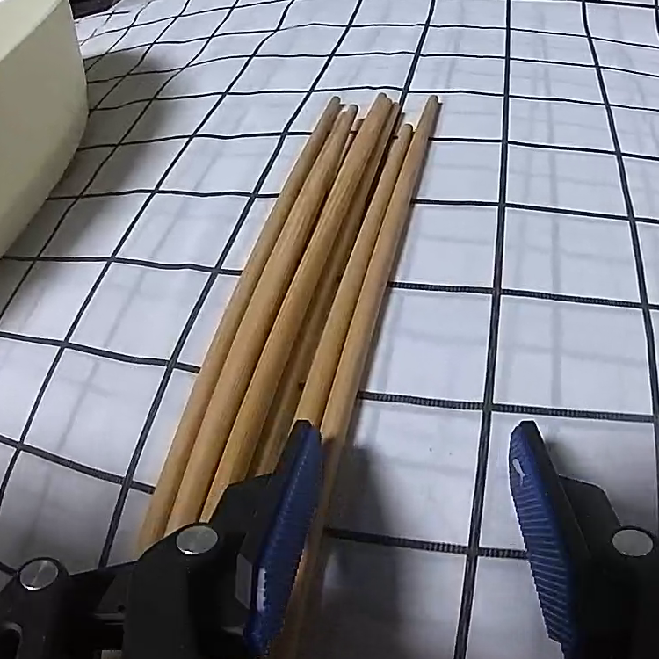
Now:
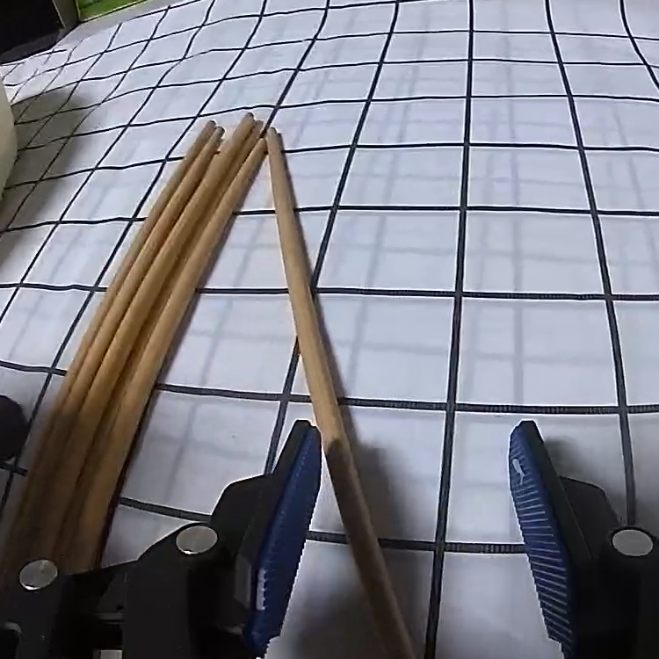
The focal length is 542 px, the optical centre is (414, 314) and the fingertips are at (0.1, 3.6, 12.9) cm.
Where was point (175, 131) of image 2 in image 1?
[288, 104]
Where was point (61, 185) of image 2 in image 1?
[149, 151]
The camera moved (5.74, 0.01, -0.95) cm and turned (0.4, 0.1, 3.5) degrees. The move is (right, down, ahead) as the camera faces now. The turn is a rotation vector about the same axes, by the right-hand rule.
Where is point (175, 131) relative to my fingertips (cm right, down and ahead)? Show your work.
In image 1: (288, 104)
Lens distortion: too large to triangulate
Estimated depth: about 25.0 cm
Right of the camera: about -12.4 cm
Down from the camera: about -9.5 cm
Offset = (right, down, depth) - fingertips = (-12.4, -9.5, 25.0) - (0.1, 3.6, 12.9) = (-12.5, -13.1, 12.1) cm
Between the fingers? no
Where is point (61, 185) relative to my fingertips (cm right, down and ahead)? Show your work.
In image 1: (149, 151)
Lens distortion: too large to triangulate
Estimated depth: about 23.7 cm
Right of the camera: about -18.8 cm
Down from the camera: about -6.9 cm
Offset = (right, down, depth) - fingertips = (-18.8, -6.9, 23.7) - (0.1, 3.6, 12.9) = (-18.9, -10.5, 10.8) cm
Between the fingers? no
